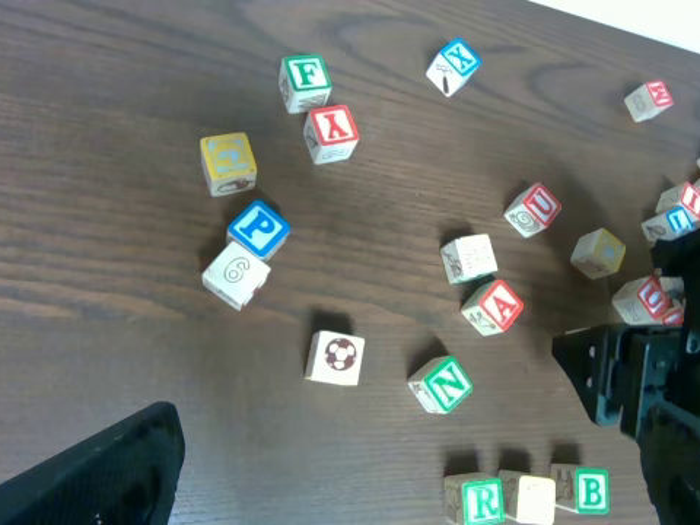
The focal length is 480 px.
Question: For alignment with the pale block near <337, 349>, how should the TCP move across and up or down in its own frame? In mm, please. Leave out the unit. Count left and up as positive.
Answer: [+45, -111]

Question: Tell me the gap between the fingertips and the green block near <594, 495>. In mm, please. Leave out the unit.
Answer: 317

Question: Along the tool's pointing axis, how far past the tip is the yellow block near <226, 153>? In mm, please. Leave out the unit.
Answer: 240

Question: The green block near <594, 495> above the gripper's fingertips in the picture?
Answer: no

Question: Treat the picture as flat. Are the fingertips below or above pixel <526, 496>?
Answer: above

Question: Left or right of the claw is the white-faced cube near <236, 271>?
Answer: left

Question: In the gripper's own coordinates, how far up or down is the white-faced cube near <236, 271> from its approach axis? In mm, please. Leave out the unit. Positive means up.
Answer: -62

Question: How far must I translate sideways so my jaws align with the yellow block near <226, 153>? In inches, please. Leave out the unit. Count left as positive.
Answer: +4.7

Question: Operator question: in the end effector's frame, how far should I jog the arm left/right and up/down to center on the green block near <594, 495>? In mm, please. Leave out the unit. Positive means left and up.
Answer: [-137, -233]

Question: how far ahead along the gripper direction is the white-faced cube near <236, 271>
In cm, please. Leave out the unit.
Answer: 19.1

